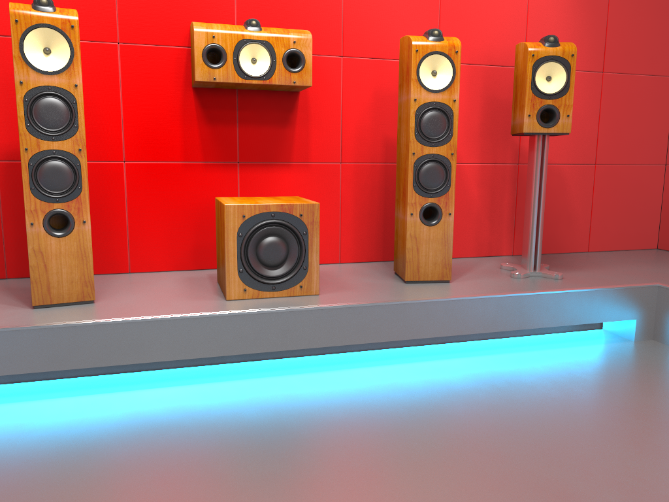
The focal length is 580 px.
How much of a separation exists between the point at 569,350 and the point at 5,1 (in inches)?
106

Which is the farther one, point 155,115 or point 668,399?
point 155,115

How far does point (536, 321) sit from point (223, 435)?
136 cm

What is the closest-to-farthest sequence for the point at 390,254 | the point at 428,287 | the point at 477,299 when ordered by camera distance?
the point at 477,299 < the point at 428,287 < the point at 390,254

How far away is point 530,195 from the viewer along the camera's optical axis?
263cm

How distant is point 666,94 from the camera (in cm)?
333

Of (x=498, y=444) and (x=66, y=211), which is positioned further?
(x=66, y=211)

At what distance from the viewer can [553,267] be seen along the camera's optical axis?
2.87m

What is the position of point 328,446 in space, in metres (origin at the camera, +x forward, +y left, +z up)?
(1.59, 0.02, -0.54)

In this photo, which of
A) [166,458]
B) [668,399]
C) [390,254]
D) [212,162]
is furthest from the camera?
[390,254]

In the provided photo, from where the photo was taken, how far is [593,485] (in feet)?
4.64

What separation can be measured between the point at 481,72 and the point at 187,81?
1.47 metres

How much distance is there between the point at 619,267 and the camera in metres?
2.89

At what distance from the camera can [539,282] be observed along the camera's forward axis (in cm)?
252

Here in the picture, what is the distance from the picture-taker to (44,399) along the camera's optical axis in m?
1.87

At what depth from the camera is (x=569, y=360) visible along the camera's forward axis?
2.28 meters

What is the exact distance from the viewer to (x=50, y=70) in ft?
6.33

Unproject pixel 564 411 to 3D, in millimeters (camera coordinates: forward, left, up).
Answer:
(1824, -725, -505)

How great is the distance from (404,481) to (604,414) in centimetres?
77

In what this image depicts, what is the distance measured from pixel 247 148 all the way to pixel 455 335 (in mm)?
1266

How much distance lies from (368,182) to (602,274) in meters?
1.19

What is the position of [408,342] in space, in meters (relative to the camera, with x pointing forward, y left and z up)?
(2.43, -0.31, -0.39)
